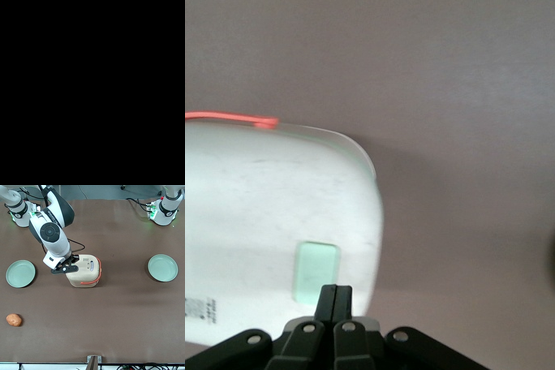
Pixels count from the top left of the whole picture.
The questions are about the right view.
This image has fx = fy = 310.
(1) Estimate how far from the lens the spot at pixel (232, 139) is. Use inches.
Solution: 7.1
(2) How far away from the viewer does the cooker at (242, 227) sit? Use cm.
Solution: 18.6
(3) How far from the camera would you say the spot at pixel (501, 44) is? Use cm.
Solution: 33.6
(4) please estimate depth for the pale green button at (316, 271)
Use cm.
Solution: 19.5
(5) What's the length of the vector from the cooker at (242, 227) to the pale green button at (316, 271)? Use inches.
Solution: 2.1
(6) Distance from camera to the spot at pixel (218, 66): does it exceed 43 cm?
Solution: no
